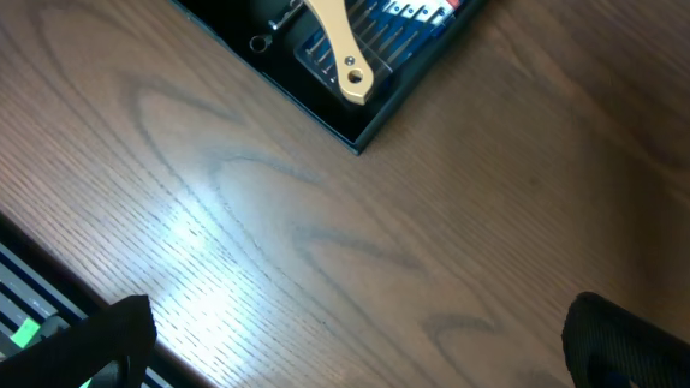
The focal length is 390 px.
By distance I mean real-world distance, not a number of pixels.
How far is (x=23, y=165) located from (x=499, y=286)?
16.86 inches

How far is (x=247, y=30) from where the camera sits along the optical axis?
32.1cm

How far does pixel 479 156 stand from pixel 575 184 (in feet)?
0.275

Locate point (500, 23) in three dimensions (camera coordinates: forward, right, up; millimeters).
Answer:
(322, 129, 142)

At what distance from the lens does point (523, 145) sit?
1.074 feet

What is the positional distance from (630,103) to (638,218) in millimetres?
96

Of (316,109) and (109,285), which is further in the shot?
(109,285)

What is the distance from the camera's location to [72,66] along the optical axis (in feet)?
1.080

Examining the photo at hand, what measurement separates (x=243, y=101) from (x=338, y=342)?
22.3 cm

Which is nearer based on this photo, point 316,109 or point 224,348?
point 316,109

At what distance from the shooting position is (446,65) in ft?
1.065

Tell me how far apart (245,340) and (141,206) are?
149 millimetres

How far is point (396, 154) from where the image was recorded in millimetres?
329

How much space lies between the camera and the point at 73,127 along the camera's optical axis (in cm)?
33.2

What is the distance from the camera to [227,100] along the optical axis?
32.9cm

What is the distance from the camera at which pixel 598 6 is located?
12.58 inches

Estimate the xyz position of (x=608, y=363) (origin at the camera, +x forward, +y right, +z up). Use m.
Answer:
(0.078, 0.052, -0.033)

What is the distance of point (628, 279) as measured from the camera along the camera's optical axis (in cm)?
33.3

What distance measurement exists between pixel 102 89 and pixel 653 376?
0.391 meters

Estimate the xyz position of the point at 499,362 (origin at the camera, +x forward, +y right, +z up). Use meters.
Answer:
(0.338, 0.132, -0.144)
